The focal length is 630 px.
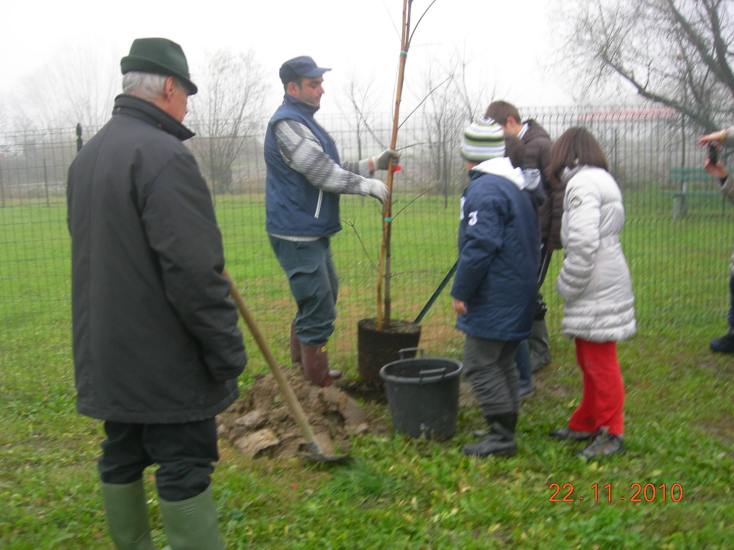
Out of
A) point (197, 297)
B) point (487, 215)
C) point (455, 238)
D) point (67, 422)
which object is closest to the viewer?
point (197, 297)

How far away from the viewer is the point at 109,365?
2211 millimetres

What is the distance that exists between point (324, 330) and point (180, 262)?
7.29ft

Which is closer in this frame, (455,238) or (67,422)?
(67,422)

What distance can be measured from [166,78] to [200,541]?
1.74 m

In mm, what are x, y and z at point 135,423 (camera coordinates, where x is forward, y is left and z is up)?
(2334, 861, -554)

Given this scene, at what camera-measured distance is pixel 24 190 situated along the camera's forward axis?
529 centimetres

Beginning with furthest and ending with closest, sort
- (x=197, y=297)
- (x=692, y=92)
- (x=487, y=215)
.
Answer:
1. (x=692, y=92)
2. (x=487, y=215)
3. (x=197, y=297)

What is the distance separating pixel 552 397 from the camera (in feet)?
14.6

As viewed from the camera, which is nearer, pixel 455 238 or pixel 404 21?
pixel 404 21

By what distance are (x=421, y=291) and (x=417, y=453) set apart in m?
3.51

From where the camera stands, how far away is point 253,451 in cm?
355

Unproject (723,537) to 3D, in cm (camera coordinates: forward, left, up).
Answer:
(266, -152, -111)

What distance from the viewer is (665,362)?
16.6 feet

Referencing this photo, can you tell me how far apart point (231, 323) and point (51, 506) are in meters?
1.66

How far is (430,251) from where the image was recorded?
6672 millimetres

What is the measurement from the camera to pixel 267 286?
735cm

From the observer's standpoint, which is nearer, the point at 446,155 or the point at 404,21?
the point at 404,21

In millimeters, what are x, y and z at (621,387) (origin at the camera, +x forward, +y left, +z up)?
(3508, -1424, -629)

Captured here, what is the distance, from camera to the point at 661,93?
51.1 feet

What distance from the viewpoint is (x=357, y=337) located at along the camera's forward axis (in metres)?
4.69

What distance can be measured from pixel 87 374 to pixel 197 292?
54 centimetres

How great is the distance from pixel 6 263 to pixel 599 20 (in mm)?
14929
